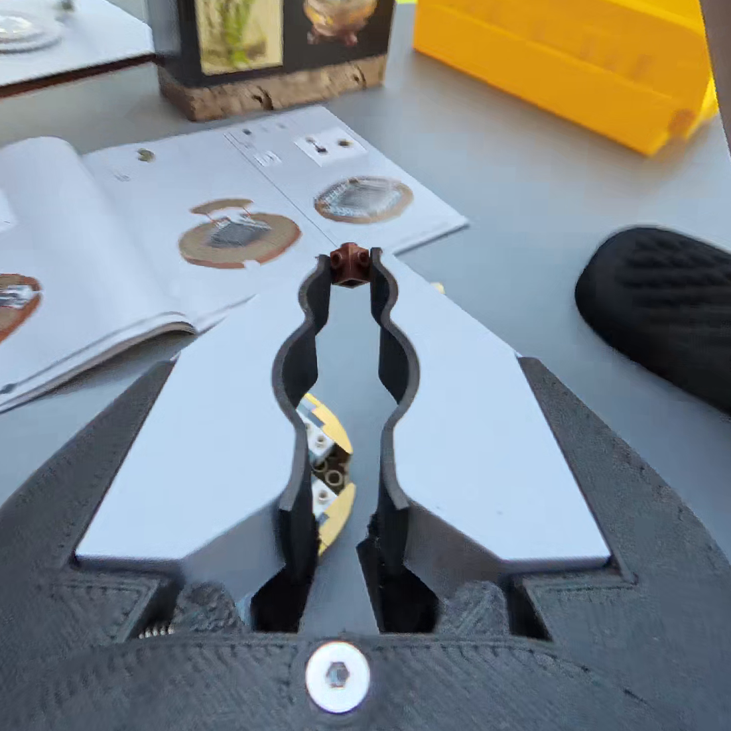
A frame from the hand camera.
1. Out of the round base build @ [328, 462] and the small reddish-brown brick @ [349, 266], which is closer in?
The small reddish-brown brick
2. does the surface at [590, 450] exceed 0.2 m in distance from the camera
Nope
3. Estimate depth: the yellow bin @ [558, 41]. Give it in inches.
17.3 in
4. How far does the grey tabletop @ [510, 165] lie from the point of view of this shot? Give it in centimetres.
41.0 cm
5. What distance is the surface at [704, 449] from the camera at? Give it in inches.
10.5 in
